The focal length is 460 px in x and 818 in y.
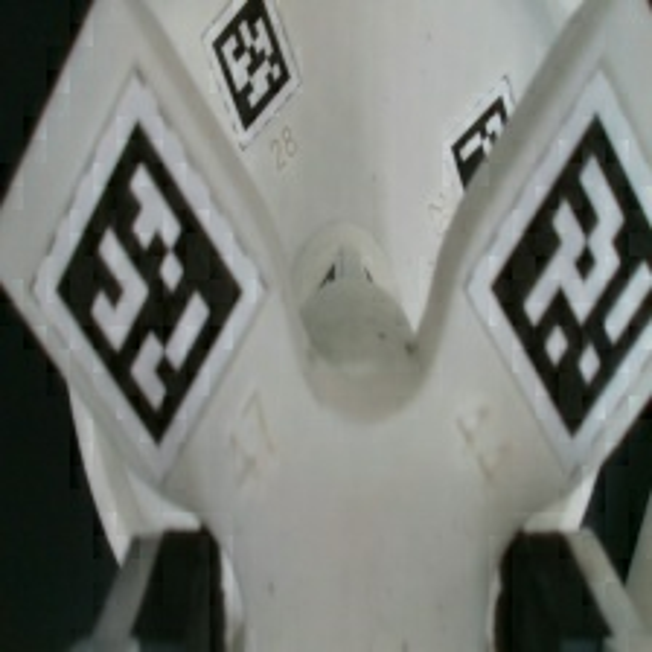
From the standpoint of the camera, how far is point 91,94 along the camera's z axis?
59 millimetres

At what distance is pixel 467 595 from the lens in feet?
0.233

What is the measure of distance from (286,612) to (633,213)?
0.060 metres

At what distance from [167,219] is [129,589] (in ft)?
0.111

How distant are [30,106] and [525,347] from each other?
0.179 meters

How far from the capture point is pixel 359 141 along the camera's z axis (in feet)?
0.554

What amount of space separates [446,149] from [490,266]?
11.4cm

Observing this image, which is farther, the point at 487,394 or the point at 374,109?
the point at 374,109

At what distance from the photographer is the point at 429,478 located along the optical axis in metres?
0.068

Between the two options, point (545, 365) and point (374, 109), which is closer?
point (545, 365)

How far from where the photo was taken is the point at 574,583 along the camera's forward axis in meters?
0.071

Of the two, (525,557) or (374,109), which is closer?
(525,557)

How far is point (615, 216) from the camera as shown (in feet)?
0.203

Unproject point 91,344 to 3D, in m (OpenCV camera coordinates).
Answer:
(-0.033, 0.002, 0.064)

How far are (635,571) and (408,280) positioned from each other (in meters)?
0.123

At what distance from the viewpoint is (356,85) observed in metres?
0.166

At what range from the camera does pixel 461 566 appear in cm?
7.0

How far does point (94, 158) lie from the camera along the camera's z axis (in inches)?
2.38

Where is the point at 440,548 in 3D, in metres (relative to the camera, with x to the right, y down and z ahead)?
(0.017, 0.019, 0.070)

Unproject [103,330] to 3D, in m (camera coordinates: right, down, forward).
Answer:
(-0.032, 0.001, 0.064)
